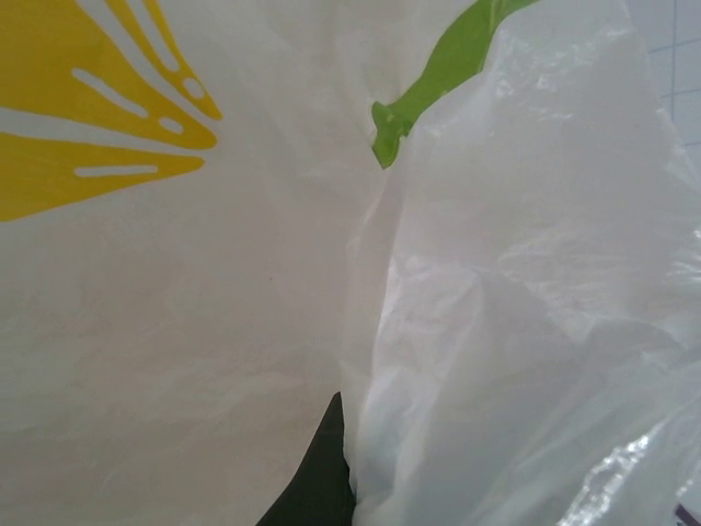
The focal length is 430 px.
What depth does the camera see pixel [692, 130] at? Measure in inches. Approximately 24.2 inches.
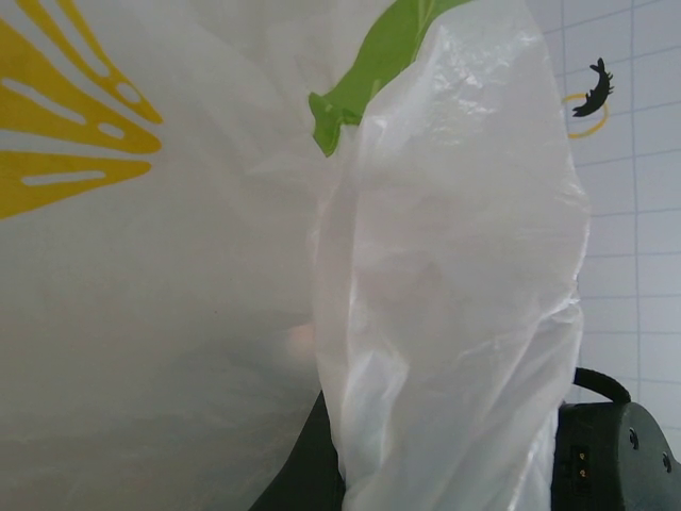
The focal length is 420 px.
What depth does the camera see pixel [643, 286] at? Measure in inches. Approximately 25.2 inches.
